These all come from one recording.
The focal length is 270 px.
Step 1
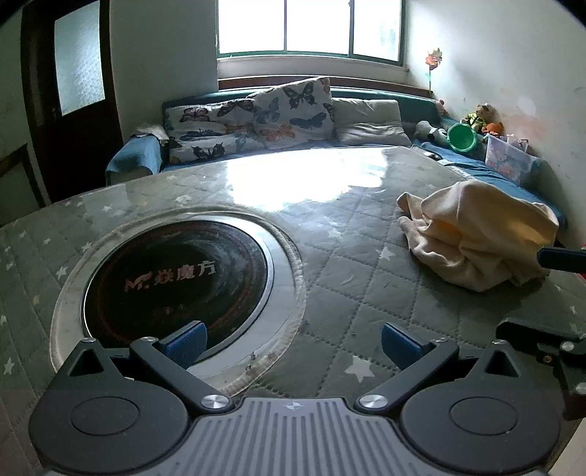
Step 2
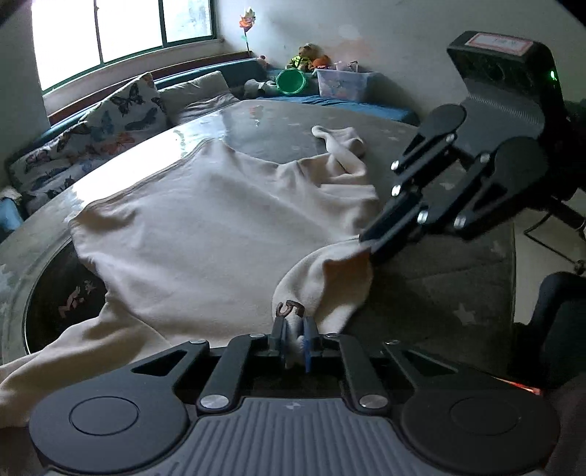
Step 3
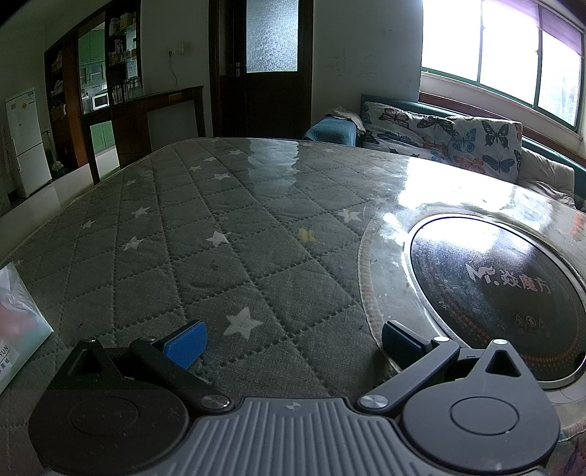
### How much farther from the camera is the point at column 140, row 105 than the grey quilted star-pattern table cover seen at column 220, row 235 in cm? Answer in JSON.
{"estimate_cm": 115.8}

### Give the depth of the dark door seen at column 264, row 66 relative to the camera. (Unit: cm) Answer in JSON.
{"estimate_cm": 200.1}

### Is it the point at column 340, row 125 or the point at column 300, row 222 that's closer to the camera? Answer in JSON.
{"estimate": "point at column 300, row 222"}

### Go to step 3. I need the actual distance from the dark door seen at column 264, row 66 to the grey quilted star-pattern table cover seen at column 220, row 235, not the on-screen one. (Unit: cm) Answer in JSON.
{"estimate_cm": 245.3}

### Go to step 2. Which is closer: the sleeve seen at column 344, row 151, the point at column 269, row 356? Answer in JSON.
{"estimate": "point at column 269, row 356"}

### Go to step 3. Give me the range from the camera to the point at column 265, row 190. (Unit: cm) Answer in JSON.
{"estimate_cm": 32.9}

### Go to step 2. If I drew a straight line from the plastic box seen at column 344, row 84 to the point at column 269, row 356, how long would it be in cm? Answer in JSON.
{"estimate_cm": 207.3}

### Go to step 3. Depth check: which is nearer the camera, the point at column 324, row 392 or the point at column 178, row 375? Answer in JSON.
{"estimate": "point at column 178, row 375"}

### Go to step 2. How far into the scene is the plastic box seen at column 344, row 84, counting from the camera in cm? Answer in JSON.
{"estimate_cm": 167.7}

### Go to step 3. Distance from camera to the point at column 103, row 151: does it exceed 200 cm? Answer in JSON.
{"estimate": true}

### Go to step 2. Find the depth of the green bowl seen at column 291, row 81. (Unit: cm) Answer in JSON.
{"estimate_cm": 189.4}

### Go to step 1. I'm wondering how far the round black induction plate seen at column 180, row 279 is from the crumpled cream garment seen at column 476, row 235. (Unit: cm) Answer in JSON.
{"estimate_cm": 33.3}

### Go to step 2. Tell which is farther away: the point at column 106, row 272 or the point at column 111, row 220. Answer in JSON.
{"estimate": "point at column 111, row 220"}

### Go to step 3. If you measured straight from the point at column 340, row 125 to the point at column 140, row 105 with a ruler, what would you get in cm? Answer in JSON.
{"estimate_cm": 132.6}

